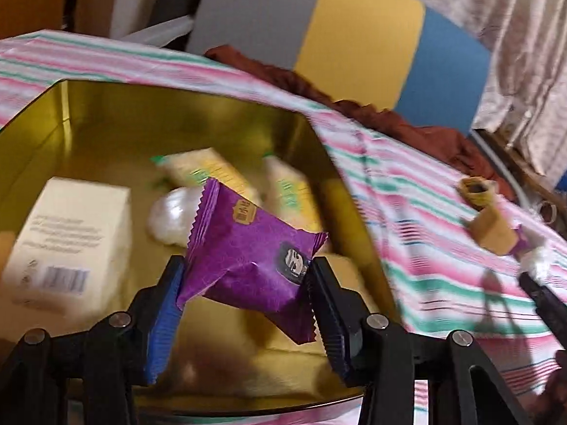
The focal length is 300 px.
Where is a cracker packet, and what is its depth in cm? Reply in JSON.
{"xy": [247, 259], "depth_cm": 10.0}
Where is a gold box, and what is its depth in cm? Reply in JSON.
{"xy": [85, 130], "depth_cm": 28.2}
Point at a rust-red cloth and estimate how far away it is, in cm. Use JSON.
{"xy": [447, 145], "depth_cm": 61.1}
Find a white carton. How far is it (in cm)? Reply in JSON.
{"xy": [58, 284], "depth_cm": 10.1}
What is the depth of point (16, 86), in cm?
32.1
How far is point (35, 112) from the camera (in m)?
0.223
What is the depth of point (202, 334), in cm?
15.7
